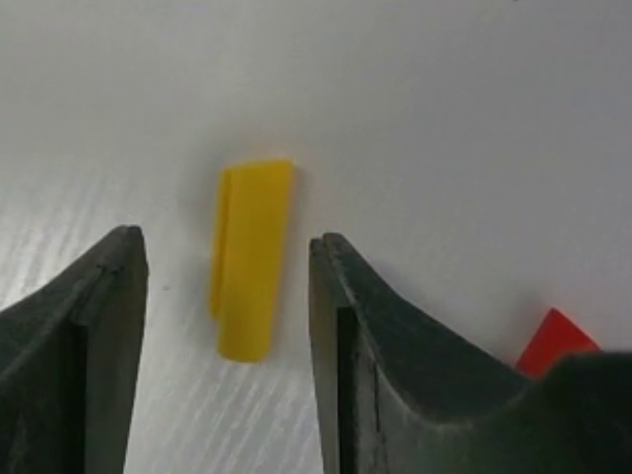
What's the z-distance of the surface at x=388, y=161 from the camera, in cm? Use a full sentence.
The surface at x=388, y=161 has a depth from the camera of 16.6 cm.
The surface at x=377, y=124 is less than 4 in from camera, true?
no
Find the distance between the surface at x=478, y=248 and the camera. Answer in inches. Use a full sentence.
The range from the camera to the surface at x=478, y=248 is 6.7 in.
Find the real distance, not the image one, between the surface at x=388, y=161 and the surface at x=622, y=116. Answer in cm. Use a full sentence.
The estimated distance from the surface at x=622, y=116 to the surface at x=388, y=161 is 4.7 cm.
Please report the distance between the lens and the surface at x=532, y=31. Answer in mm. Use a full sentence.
In camera coordinates, the surface at x=532, y=31 has a depth of 159 mm.
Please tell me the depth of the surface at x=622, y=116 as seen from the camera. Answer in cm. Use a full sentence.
The range from the camera to the surface at x=622, y=116 is 16.3 cm.
